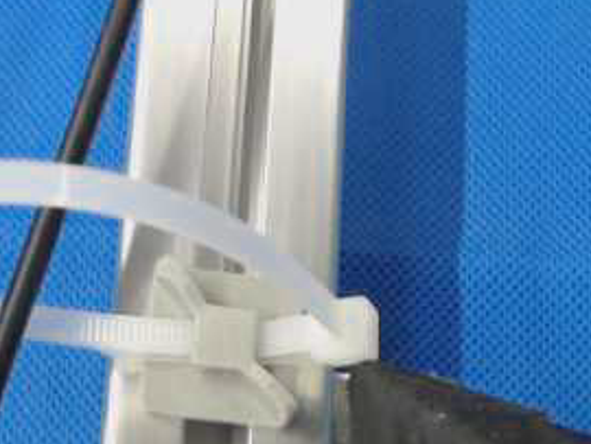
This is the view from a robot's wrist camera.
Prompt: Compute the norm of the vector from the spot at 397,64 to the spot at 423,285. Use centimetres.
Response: approximately 3.8 cm

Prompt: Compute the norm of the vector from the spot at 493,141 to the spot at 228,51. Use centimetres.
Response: approximately 5.0 cm

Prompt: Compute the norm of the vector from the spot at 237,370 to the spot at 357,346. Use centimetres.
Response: approximately 1.5 cm

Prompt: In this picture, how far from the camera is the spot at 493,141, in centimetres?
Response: approximately 23.3 cm

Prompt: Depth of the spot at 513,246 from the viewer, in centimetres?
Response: approximately 22.6 cm

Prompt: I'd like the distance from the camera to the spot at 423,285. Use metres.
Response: approximately 0.222 m

